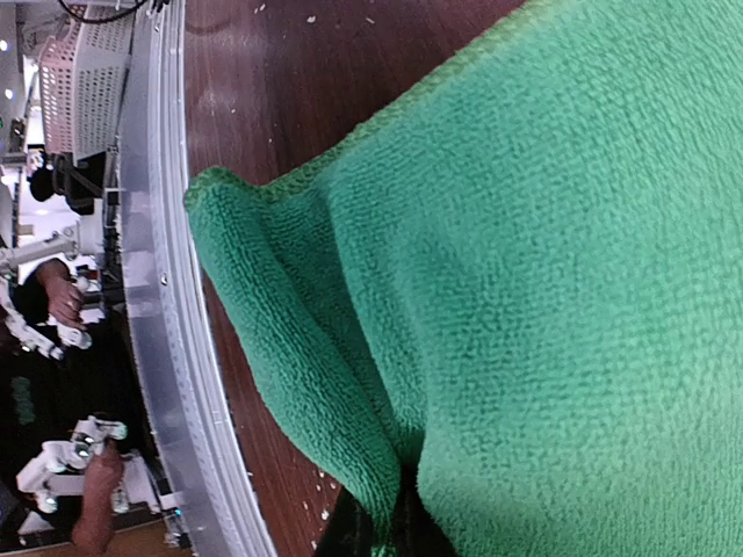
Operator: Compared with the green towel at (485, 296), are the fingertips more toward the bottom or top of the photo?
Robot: bottom
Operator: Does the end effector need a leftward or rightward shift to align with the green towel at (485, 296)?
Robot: right
